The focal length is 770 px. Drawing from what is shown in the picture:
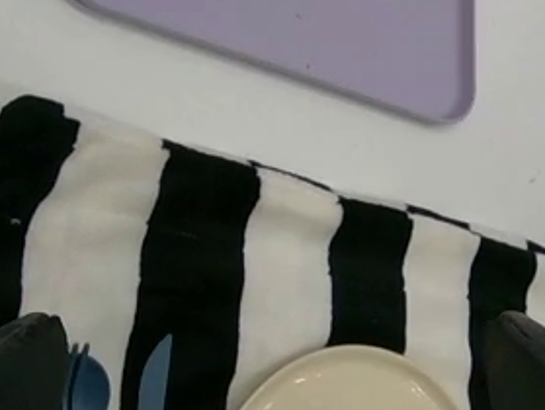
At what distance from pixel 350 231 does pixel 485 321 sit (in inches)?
5.03

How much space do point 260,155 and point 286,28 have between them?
84 millimetres

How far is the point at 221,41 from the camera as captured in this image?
1.456ft

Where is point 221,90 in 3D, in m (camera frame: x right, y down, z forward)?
(-0.028, -0.065, 0.441)

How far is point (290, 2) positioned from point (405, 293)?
0.194 meters

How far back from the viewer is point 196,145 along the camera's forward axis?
1.392 feet

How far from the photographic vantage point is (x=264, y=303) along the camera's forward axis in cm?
41.7

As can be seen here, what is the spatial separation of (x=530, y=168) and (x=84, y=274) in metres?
0.361

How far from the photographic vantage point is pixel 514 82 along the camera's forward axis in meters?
0.588

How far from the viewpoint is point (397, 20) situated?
20.75 inches

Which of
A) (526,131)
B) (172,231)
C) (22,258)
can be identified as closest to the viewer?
(22,258)

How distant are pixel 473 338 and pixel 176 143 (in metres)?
0.240

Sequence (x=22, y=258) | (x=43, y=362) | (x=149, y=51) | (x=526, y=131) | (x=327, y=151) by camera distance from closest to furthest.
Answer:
(x=43, y=362)
(x=22, y=258)
(x=149, y=51)
(x=327, y=151)
(x=526, y=131)

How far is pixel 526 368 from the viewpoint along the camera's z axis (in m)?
0.123

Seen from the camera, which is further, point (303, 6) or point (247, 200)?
point (303, 6)

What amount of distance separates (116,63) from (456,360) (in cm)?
27.6

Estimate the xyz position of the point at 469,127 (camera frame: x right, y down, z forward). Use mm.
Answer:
(143, -55, 550)

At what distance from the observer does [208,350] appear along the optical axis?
39.3 centimetres

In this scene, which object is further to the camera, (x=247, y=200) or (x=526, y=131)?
(x=526, y=131)

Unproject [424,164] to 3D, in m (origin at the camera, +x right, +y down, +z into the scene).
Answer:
(0.104, -0.027, 0.517)

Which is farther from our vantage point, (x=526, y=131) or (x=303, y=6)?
(x=526, y=131)

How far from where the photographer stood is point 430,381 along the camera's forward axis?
462 mm

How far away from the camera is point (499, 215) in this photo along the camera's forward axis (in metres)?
0.548
